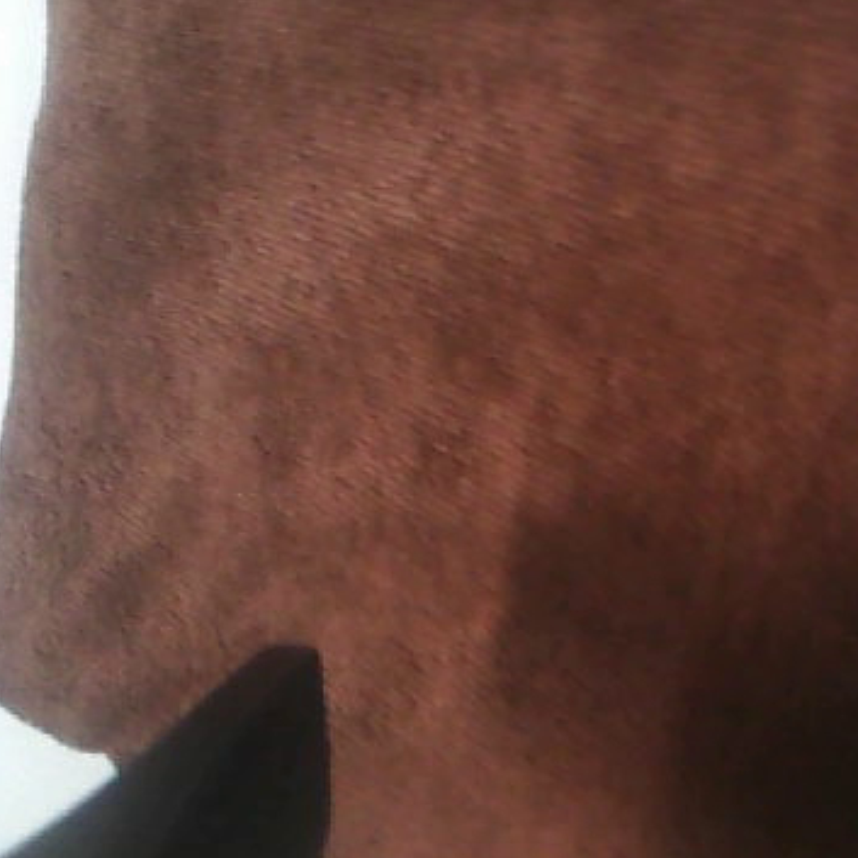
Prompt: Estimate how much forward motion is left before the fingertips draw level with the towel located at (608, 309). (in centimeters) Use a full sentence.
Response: Measured along the approach axis, the fingertips are short of the towel located at (608, 309) by 1.4 cm.

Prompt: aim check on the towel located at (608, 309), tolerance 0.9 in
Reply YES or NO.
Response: NO

